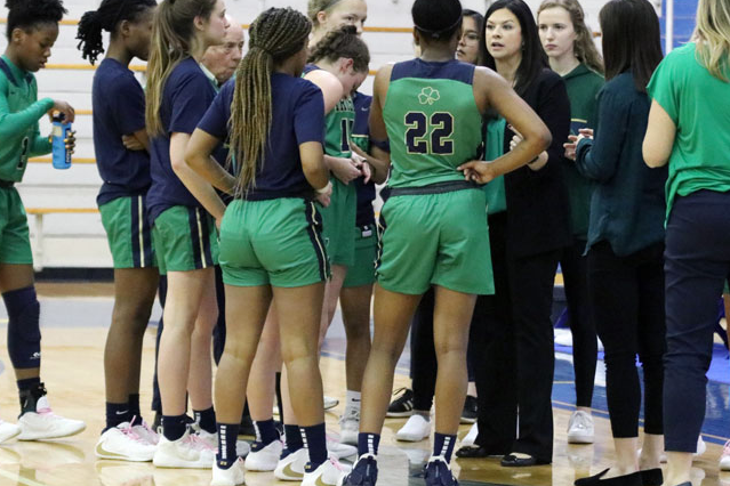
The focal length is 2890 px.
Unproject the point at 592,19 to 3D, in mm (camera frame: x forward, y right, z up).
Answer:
(23339, 1837, 1805)

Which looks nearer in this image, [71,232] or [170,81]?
[170,81]

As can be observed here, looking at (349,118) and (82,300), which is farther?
(82,300)

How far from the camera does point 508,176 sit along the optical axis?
9.84m

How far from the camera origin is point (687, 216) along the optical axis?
8.36 meters

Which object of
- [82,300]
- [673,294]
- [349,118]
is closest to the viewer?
[673,294]

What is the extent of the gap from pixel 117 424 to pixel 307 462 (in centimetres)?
131

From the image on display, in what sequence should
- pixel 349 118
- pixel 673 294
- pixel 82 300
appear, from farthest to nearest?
1. pixel 82 300
2. pixel 349 118
3. pixel 673 294

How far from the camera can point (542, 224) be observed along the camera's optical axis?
9.73 metres

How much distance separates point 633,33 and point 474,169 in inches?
28.4

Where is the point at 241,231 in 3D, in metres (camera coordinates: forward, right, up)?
(8.65, -0.37, 0.04)

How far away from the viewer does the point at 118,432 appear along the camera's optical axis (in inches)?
397

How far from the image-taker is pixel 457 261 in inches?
342

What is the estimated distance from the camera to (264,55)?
339 inches

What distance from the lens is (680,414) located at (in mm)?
8522

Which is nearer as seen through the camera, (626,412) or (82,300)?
(626,412)

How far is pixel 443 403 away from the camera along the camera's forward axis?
883cm

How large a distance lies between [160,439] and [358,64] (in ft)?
4.79

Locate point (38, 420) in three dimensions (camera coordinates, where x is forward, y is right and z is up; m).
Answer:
(10.71, -1.21, -0.66)

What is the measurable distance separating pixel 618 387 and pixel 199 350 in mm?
1516

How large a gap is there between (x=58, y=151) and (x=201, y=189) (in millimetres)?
2010

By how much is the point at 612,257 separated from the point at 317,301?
996 millimetres

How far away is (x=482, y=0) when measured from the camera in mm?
24136
